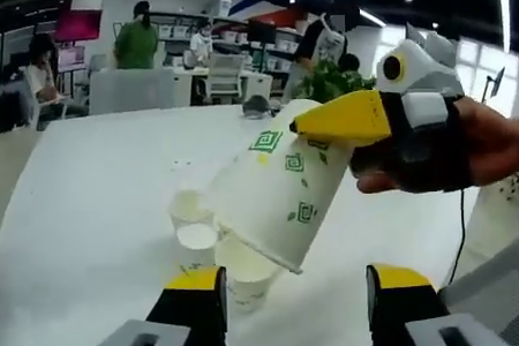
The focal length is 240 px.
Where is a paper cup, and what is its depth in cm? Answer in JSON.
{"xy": [272, 195], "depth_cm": 10.9}
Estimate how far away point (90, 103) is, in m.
0.78
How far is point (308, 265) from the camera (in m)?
0.36
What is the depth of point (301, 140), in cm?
12.1
